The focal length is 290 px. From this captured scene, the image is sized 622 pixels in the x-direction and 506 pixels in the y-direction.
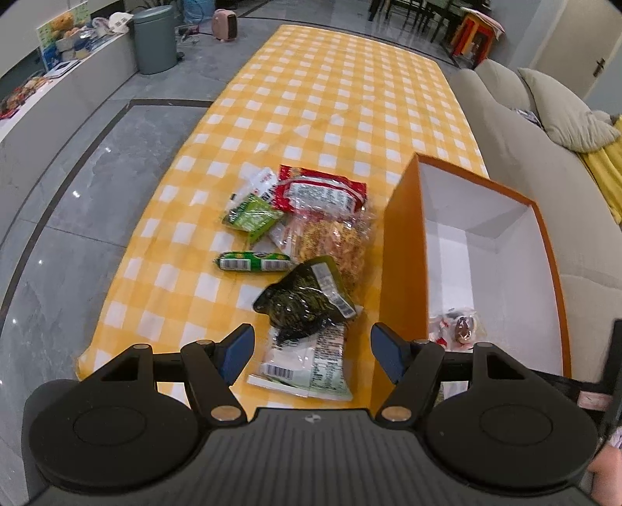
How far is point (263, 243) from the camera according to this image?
0.36m

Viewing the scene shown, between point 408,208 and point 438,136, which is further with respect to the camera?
point 438,136

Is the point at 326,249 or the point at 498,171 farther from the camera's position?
the point at 498,171

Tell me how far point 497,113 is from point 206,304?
105.6 cm

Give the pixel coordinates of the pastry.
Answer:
[463,327]

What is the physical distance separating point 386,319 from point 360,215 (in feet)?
0.41

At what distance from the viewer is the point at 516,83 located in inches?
31.46

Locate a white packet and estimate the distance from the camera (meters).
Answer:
[311,362], 0.262 meters

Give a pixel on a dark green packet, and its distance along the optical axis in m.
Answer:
(307, 298), 0.277 m

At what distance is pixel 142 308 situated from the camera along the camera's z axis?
0.29 metres

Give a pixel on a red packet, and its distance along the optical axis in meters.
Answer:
[323,191], 0.346 meters

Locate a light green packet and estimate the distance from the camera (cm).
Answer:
[253, 214], 33.6 cm

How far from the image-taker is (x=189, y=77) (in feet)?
4.06

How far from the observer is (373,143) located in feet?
1.60

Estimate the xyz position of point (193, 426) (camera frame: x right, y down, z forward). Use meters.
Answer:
(-0.026, 0.037, 0.052)

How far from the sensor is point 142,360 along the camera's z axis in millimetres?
77

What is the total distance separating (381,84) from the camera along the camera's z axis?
2.036 feet

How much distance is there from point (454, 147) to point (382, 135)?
0.18 metres

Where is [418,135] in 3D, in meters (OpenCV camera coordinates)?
(0.221, -0.255, 0.529)

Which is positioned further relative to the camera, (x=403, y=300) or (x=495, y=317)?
(x=495, y=317)

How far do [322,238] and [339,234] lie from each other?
1.9 centimetres

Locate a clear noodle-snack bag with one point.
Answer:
(334,241)

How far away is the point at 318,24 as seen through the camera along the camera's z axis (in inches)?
77.14
